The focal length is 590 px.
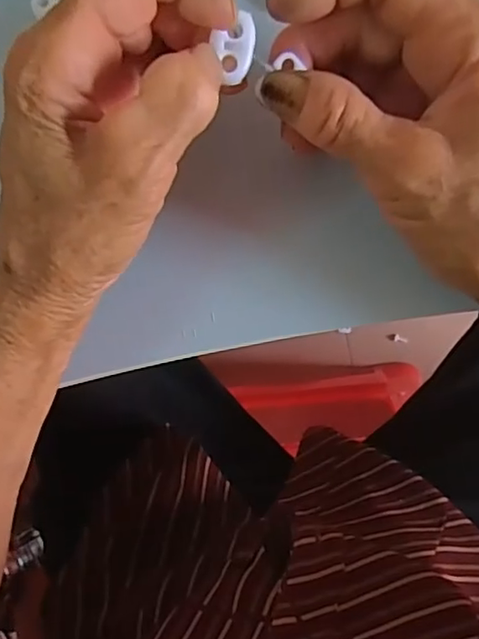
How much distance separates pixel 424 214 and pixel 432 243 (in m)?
0.01

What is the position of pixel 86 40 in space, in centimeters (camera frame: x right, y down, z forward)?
(-4.6, -8.3, 18.4)

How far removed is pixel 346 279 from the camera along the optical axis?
0.923 ft

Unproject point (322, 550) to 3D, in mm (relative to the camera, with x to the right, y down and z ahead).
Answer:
(46, 128, 315)

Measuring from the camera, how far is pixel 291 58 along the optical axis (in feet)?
0.69

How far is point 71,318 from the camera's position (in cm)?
21.2

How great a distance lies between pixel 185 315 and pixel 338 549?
0.16 meters

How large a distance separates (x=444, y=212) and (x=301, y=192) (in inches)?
3.44

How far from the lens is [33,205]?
0.615ft

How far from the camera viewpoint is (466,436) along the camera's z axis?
443mm

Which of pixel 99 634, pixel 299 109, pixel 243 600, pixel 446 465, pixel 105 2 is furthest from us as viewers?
pixel 446 465

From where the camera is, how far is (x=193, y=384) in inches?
19.86

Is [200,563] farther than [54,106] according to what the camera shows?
Yes

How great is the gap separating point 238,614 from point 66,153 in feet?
0.79

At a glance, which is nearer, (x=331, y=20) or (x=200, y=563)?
(x=331, y=20)

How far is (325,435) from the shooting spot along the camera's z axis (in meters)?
0.46

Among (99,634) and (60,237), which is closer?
(60,237)

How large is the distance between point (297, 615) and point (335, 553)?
4.8 cm

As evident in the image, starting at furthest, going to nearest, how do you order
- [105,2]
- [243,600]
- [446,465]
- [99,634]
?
[446,465] → [99,634] → [243,600] → [105,2]

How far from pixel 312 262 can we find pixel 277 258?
17mm

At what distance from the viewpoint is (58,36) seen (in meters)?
0.18

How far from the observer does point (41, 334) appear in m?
0.21

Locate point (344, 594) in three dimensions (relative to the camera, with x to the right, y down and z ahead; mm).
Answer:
(56, 147, 302)
